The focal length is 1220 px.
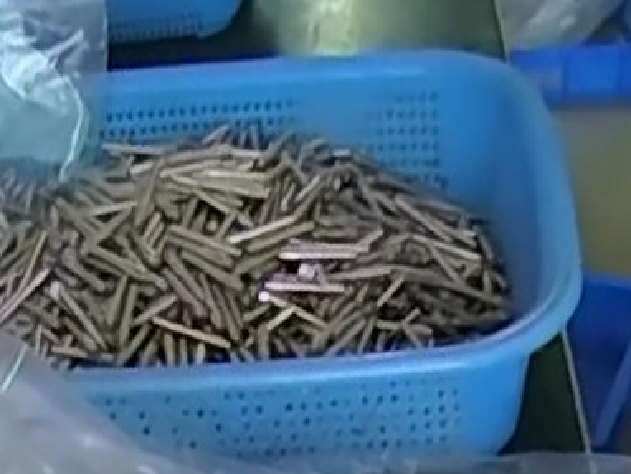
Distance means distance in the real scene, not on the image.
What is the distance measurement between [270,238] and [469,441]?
4.43 inches

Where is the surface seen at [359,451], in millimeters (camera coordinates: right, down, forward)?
(14, 69, 394)

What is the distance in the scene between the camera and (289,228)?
470mm

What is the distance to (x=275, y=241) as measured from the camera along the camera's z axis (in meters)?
0.464

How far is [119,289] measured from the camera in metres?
0.447

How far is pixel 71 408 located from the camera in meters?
0.310

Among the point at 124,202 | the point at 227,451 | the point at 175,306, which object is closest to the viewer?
the point at 227,451

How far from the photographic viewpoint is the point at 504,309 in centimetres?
46.8

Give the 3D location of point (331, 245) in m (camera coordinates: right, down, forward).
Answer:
(0.006, 0.003, 0.467)

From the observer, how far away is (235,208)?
0.473 meters

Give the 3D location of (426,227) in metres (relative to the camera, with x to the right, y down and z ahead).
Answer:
(0.045, -0.004, 0.501)

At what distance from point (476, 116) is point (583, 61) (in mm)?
1949

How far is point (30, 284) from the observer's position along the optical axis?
1.548ft

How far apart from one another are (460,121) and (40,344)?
0.201 m

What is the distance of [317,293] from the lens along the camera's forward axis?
45.2cm

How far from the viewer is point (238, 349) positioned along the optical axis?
43.4cm

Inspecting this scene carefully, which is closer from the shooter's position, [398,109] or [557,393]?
[557,393]

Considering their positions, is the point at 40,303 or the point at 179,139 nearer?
the point at 40,303

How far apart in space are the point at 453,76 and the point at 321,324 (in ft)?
0.444

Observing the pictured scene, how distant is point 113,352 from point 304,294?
0.243 ft

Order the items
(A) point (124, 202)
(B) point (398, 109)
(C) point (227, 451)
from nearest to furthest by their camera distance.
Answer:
(C) point (227, 451)
(A) point (124, 202)
(B) point (398, 109)

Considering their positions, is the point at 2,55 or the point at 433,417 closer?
the point at 433,417

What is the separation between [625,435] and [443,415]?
123.9cm
